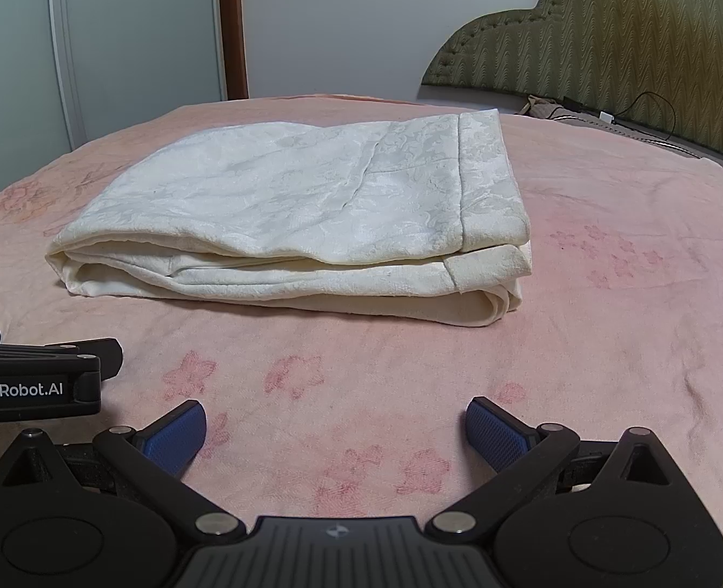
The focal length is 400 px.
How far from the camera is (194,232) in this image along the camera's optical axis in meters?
0.185

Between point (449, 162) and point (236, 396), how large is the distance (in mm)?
198

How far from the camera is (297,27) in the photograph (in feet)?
4.378

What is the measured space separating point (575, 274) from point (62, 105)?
1.127 metres

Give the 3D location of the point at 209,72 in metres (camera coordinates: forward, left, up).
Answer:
(1.346, 0.585, 0.883)

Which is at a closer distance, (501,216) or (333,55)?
(501,216)

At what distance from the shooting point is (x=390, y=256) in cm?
19.1

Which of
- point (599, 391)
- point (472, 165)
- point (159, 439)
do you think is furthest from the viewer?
point (472, 165)

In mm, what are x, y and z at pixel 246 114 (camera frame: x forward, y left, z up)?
(592, 181, 291)

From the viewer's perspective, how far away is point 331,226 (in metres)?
0.209

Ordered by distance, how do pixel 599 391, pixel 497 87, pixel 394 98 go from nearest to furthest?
pixel 599 391 → pixel 497 87 → pixel 394 98

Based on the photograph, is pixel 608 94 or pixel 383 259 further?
pixel 608 94

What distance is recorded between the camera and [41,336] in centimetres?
17.7

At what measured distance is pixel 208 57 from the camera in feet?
4.302

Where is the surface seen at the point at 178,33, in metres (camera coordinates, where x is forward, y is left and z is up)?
(1.113, 0.629, 0.937)

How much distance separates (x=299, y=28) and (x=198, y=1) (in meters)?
0.420

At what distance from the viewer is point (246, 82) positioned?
1507 mm

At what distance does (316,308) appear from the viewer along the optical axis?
0.653ft

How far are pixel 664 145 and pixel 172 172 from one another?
1.410 meters

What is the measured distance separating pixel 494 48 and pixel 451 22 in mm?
183

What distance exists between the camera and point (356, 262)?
193 mm

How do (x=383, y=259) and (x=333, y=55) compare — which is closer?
(x=383, y=259)

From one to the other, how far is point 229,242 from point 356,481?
12.3 centimetres
